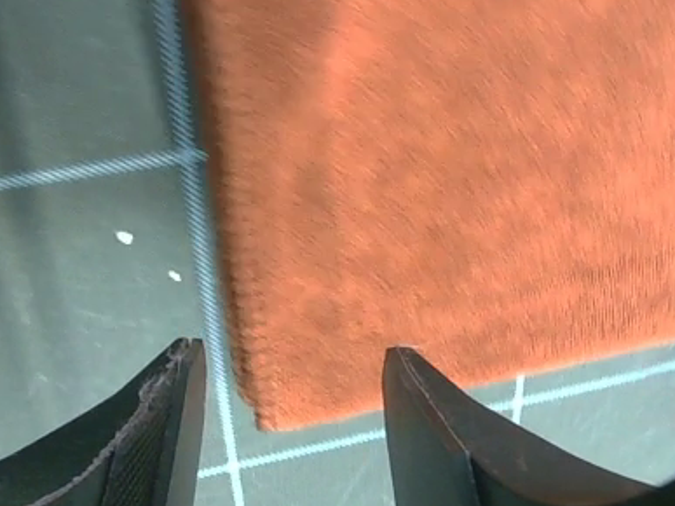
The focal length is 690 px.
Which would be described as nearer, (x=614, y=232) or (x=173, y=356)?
(x=173, y=356)

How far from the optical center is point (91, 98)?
16.5cm

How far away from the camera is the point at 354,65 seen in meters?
0.161

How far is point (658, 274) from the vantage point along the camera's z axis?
0.711 ft

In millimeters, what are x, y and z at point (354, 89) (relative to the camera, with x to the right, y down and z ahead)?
(4, -39, 165)

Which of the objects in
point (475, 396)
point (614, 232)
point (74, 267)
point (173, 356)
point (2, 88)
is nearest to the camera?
point (173, 356)

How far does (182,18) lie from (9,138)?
0.168 feet

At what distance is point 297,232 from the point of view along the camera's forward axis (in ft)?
0.582

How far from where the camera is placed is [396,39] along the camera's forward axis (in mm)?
162

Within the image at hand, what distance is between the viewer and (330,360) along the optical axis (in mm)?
194

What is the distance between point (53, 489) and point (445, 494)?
0.049 meters

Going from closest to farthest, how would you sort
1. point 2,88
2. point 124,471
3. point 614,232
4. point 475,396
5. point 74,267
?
1. point 124,471
2. point 2,88
3. point 74,267
4. point 614,232
5. point 475,396

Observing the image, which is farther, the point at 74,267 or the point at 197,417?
the point at 74,267

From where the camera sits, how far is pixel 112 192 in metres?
0.176

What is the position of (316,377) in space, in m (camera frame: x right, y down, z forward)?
(-0.006, 0.036, 0.194)

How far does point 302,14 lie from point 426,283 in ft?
0.268

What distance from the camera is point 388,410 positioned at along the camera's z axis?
143 millimetres

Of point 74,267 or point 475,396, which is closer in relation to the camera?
point 74,267

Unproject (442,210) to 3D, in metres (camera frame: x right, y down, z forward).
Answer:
(0.028, -0.011, 0.188)

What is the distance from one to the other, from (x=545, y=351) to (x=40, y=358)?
15.1cm

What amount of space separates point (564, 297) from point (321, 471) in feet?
0.333

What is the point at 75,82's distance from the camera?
0.533 feet

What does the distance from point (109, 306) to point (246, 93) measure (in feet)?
0.247
